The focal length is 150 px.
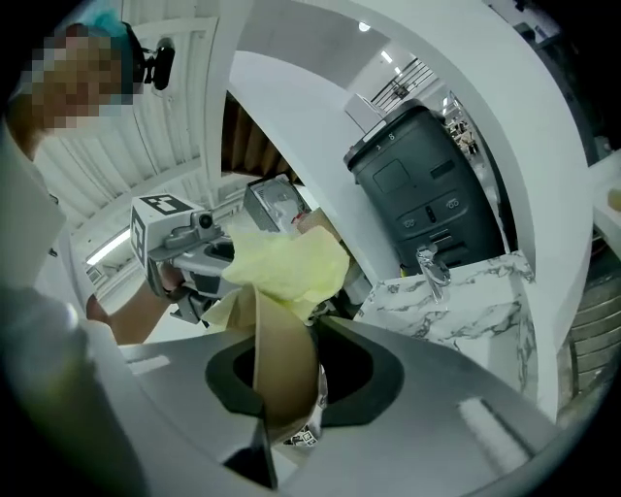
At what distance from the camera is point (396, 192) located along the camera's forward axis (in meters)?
0.644

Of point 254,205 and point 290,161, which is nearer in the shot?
point 290,161

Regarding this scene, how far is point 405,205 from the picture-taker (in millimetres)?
642

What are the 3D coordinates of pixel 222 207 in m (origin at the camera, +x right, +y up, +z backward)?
(-1.813, 0.787, -2.735)

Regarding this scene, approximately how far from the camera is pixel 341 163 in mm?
1036

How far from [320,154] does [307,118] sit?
0.472m

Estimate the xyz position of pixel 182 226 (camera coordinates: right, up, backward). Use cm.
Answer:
(-15.1, 2.2, -14.2)

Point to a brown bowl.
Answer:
(276, 359)

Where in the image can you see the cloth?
(286,268)

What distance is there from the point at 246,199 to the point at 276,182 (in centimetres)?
44.4

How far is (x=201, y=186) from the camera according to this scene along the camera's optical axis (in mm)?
2106

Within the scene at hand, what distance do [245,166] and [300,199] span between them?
122.3cm

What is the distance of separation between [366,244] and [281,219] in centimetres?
104.7

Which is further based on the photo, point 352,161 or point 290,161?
point 290,161

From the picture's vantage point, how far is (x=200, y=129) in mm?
1121

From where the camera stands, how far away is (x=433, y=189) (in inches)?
20.48

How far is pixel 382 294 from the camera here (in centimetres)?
45.6

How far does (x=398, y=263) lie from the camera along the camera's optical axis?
3.423 ft
